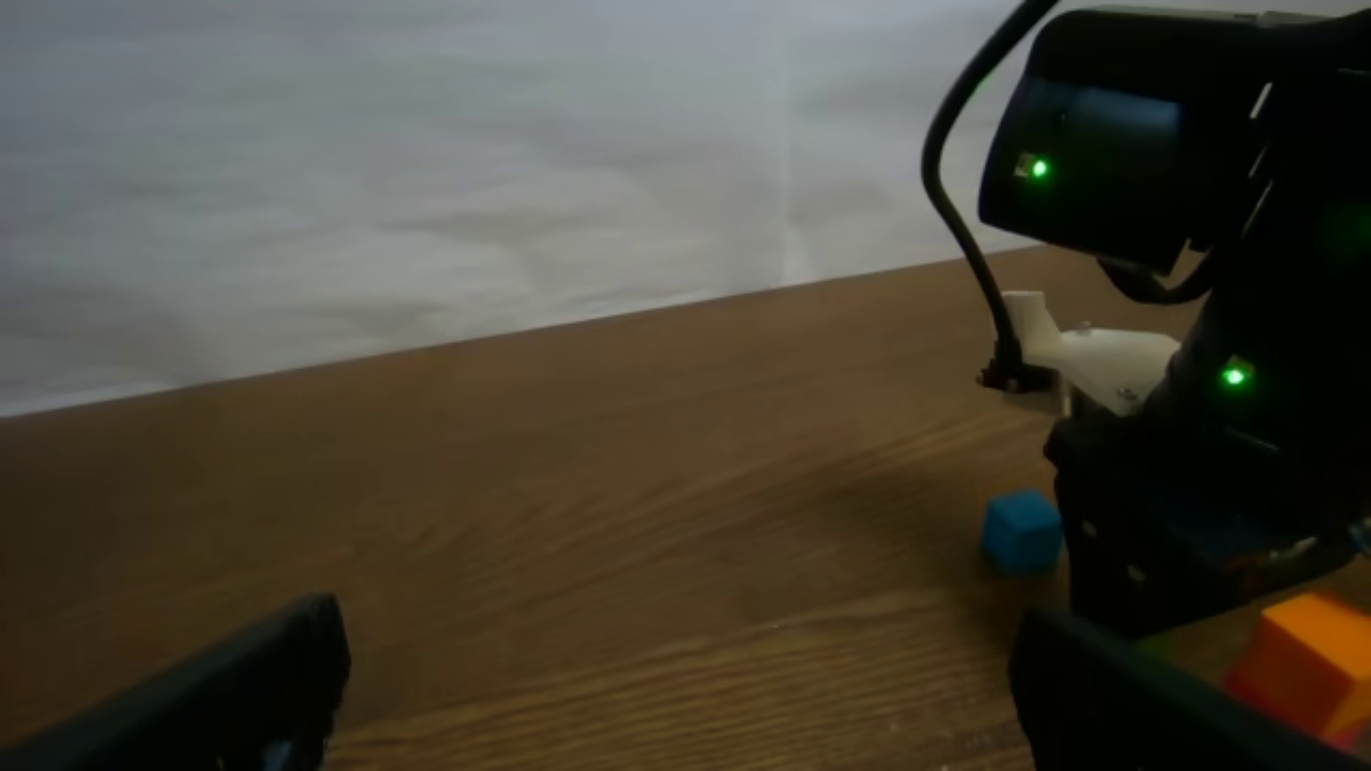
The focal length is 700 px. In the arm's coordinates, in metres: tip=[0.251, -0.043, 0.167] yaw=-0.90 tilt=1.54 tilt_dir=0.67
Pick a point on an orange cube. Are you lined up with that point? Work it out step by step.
Orange cube: at (1312, 654)
Going straight down, the gripper lands: below the picture
Offset right in the picture ≈ 0.190 m
Offset up in the picture ≈ 0.097 m
Picture right, in the arm's axes = (cos(yaw), sin(yaw)) = (cos(-0.90), sin(-0.90)) = (0.622, -0.783)
Picture up, in the arm's axes = (-sin(yaw), cos(yaw)) = (0.783, 0.622)
Move = offset right × picture right + offset up × picture up = 0.190 × (0.622, -0.783) + 0.097 × (0.783, 0.622) = (0.194, -0.088) m
Goal = tip + move = (0.251, -0.043) + (0.194, -0.088) = (0.445, -0.131) m
Length of the move = √(0.194² + (-0.088)²) = 0.213 m
Lined up (within 0.02 m)? 0.213 ≥ 0.02, so no
